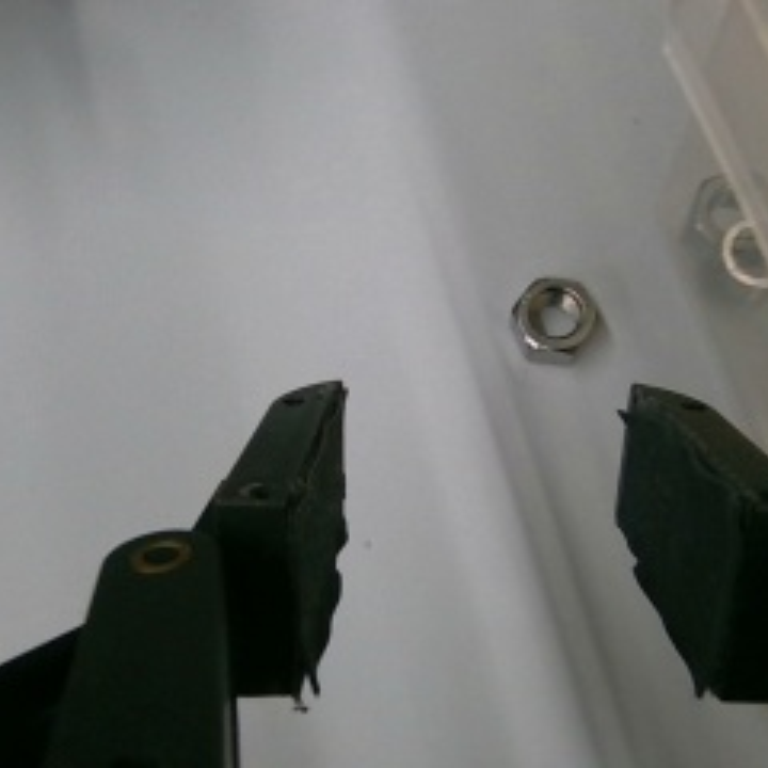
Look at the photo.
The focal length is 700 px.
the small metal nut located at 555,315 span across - 2.2 centimeters
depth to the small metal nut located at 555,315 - 19.7 centimeters
